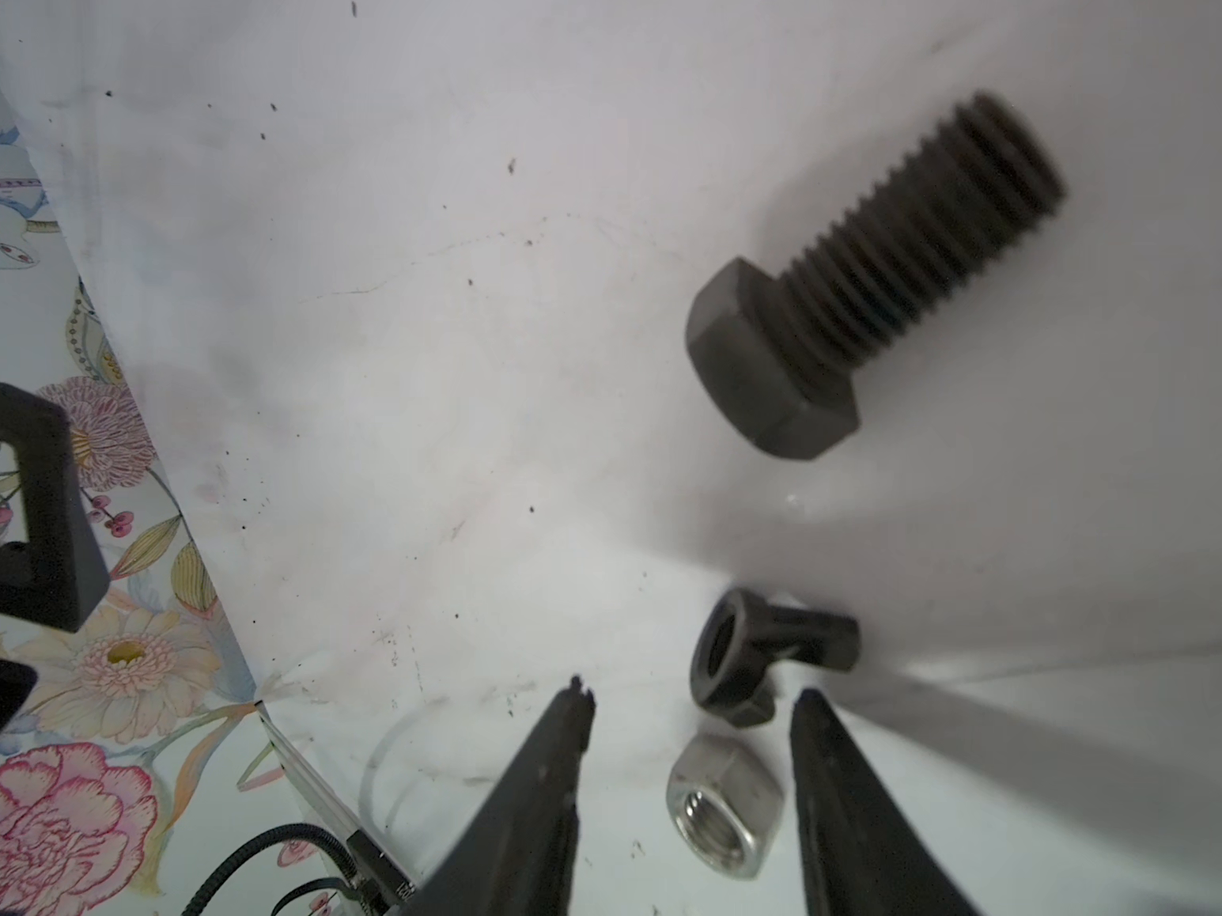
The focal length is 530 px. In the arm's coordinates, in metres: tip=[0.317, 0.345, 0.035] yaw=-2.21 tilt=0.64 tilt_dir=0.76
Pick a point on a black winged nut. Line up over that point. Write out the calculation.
Black winged nut: pixel (800, 649)
Spot straight below the gripper: (737, 647)
Offset right in the picture ≈ 0.016 m
Offset up in the picture ≈ 0.015 m
Picture right, in the arm's axes = (cos(yaw), sin(yaw)) = (cos(-2.21), sin(-2.21)) = (-0.597, -0.803)
Picture up, in the arm's axes = (-sin(yaw), cos(yaw)) = (0.803, -0.597)
Move = offset right × picture right + offset up × picture up = 0.016 × (-0.597, -0.803) + 0.015 × (0.803, -0.597) = (0.002, -0.022) m
New position = tip + move = (0.317, 0.345) + (0.002, -0.022) = (0.319, 0.323) m
Distance to move = √(0.002² + (-0.022)²) = 0.022 m
Lined up before the move (within 0.02 m)? 0.022 ≥ 0.02, so no
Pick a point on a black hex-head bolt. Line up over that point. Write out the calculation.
Black hex-head bolt: pixel (863, 297)
Spot straight below the gripper: (737, 647)
Offset right in the picture ≈ 0.023 m
Offset up in the picture ≈ 0.072 m
Picture right, in the arm's axes = (cos(yaw), sin(yaw)) = (cos(-2.21), sin(-2.21)) = (-0.597, -0.803)
Picture up, in the arm's axes = (-sin(yaw), cos(yaw)) = (0.803, -0.597)
Move = offset right × picture right + offset up × picture up = 0.023 × (-0.597, -0.803) + 0.072 × (0.803, -0.597) = (0.044, -0.061) m
New position = tip + move = (0.317, 0.345) + (0.044, -0.061) = (0.361, 0.284) m
Distance to move = √(0.044² + (-0.061)²) = 0.075 m
Lined up before the move (within 0.02 m)? 0.075 ≥ 0.02, so no
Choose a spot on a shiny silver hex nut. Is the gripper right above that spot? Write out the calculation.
Shiny silver hex nut: pixel (724, 815)
Spot straight below the gripper: (737, 647)
Offset right in the picture ≈ 0.004 m
Offset up in the picture ≈ -0.031 m
Picture right, in the arm's axes = (cos(yaw), sin(yaw)) = (cos(-2.21), sin(-2.21)) = (-0.597, -0.803)
Picture up, in the arm's axes = (-sin(yaw), cos(yaw)) = (0.803, -0.597)
Move = offset right × picture right + offset up × picture up = 0.004 × (-0.597, -0.803) + (-0.031) × (0.803, -0.597) = (-0.027, 0.015) m
New position = tip + move = (0.317, 0.345) + (-0.027, 0.015) = (0.290, 0.360) m
Distance to move = √((-0.027)² + 0.015²) = 0.031 m
Lined up (within 0.02 m)? 0.031 ≥ 0.02, so no
